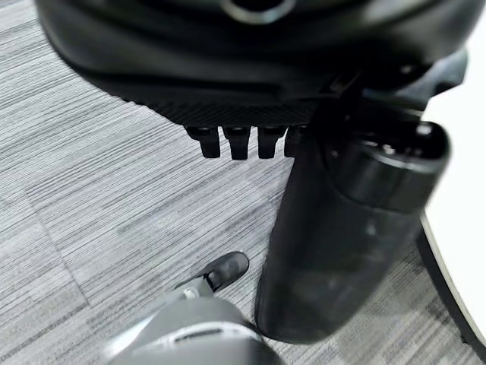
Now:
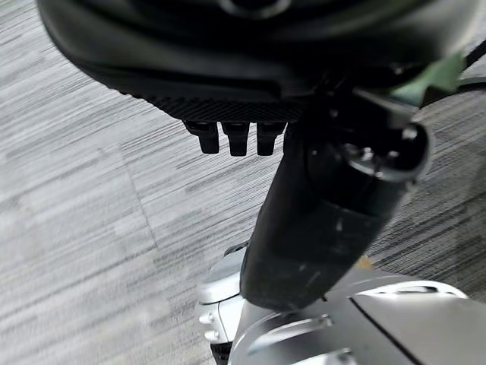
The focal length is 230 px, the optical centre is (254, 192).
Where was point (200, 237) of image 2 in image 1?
[142, 282]
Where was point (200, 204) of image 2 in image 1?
[138, 245]
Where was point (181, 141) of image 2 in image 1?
[106, 176]
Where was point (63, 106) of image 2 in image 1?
out of view
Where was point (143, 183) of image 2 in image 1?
[62, 232]
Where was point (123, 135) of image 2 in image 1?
[29, 177]
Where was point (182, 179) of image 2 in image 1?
[112, 220]
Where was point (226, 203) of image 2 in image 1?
[168, 238]
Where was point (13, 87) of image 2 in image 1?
out of view
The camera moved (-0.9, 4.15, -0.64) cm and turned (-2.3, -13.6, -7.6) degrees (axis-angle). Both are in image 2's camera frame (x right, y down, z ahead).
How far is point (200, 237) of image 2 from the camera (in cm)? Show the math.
Same point in image 1: (142, 282)
Lens distortion: small
Without the rotation = (142, 282) rotated by (2.3, 13.6, 7.6) degrees = (195, 254)
Shift in y = 254 - 237 = 17 px
Pixels from centre = 254 - 192 = 62 px
Depth = (focal length · move down - pixels from centre · move ahead) / shift = (230 · 4.15 - 62 · (-0.64)) / 17 = (954.5 - (-39.68)) / 17 = 994.18 / 17 = 58.5 cm
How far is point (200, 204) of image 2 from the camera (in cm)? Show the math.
Same point in image 1: (138, 245)
Lens distortion: small
Without the rotation = (138, 245) rotated by (2.3, 13.6, 7.6) degrees = (196, 220)
Shift in y = 220 - 204 = 16 px
Pixels from centre = 220 - 192 = 28 px
Depth = (focal length · move down - pixels from centre · move ahead) / shift = (230 · 4.15 - 28 · (-0.64)) / 16 = (954.5 - (-17.92)) / 16 = 972.42 / 16 = 60.8 cm
